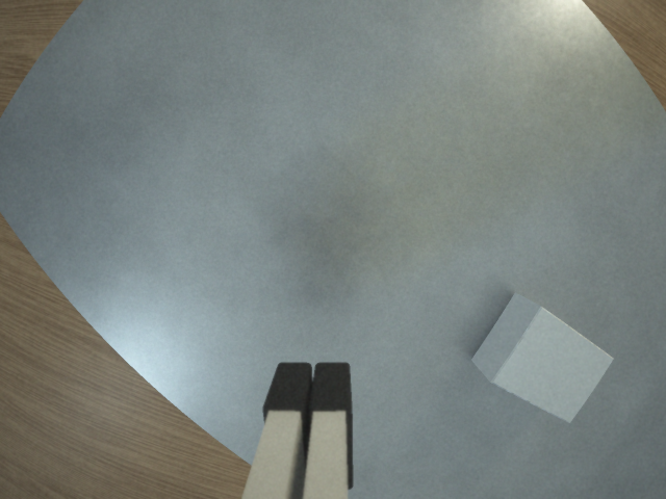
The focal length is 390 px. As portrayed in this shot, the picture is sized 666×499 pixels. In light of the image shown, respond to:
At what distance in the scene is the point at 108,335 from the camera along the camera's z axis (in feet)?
0.59

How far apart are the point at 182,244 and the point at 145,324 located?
48 millimetres

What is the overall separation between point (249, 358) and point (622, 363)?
0.727ft

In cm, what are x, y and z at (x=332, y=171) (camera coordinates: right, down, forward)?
(0.0, -3.5, 17.0)

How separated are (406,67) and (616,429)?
263 millimetres

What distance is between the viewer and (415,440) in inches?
7.43

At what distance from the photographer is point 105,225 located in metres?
0.17

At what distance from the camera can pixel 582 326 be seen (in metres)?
0.18

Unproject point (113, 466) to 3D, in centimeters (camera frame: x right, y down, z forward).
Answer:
(-14.1, 13.9, 19.3)

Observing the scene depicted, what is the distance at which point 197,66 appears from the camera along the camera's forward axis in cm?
16.3

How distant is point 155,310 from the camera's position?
0.586 ft

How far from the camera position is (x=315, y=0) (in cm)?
15.9

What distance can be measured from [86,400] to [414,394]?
0.623 feet

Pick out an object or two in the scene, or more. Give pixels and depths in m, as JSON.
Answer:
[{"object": "block", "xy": [541, 359], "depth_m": 0.154}]

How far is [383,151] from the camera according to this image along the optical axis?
6.66 inches
